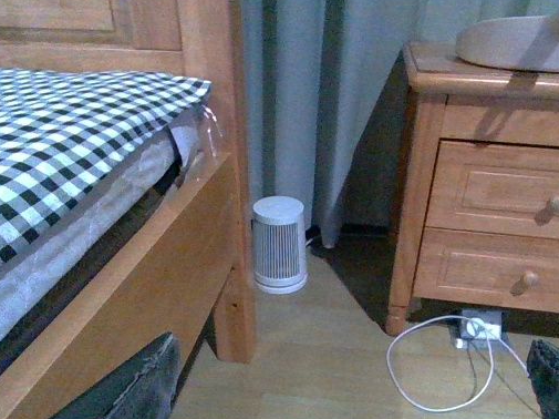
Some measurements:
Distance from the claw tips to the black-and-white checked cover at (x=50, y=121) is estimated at thirty-four centimetres.
